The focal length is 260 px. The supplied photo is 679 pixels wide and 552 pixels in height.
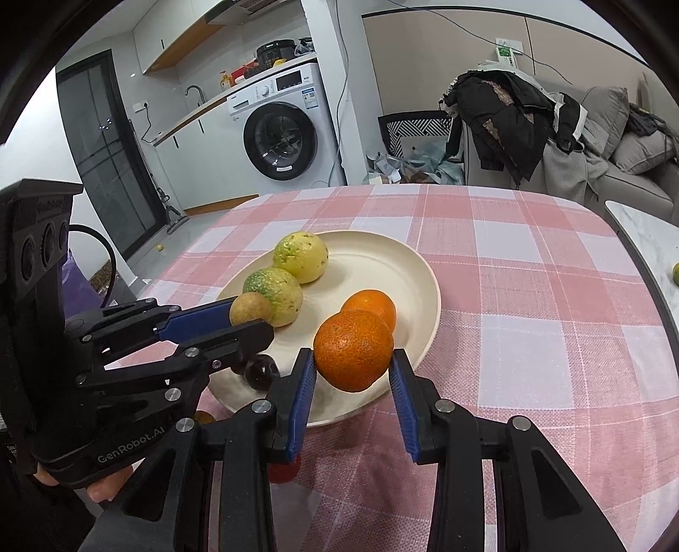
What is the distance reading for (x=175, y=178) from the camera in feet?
6.078

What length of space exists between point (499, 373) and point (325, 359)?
12.2cm

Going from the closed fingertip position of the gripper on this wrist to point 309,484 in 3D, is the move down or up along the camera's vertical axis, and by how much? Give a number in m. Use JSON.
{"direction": "down", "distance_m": 0.078}

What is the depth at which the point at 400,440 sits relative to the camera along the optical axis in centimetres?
13.8

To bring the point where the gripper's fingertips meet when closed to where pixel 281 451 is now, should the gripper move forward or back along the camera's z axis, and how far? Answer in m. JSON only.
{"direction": "back", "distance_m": 0.066}

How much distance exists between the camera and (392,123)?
4.834 feet

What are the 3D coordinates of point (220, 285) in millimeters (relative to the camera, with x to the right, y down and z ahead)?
(-163, -10, 297)

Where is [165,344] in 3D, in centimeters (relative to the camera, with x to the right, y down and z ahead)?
(-21.5, 5.9, 24.2)

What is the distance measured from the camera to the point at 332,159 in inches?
51.09

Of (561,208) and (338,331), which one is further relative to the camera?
(561,208)

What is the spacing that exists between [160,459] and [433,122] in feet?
6.132

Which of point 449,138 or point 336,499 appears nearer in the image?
point 336,499

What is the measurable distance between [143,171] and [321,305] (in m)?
2.642

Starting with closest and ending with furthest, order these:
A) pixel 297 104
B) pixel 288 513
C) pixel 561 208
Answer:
pixel 288 513, pixel 561 208, pixel 297 104

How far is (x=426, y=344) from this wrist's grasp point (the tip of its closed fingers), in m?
0.052

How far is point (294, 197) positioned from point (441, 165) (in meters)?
1.324

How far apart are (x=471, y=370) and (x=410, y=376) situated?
0.087m

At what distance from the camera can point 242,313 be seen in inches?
6.39

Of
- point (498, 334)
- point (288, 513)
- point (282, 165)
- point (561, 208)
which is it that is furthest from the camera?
point (282, 165)

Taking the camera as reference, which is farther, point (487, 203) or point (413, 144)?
point (413, 144)

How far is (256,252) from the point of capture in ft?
1.114

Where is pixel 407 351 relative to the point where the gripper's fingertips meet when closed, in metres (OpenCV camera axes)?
(0.038, 0.004, 0.044)

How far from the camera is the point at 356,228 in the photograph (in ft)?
1.075

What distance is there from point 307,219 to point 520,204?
1.053 feet

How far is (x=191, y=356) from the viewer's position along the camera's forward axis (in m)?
0.101

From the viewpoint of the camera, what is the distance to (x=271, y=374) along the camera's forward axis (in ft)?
0.554

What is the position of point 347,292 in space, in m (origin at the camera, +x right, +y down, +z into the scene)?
(-0.003, -0.001, 0.237)
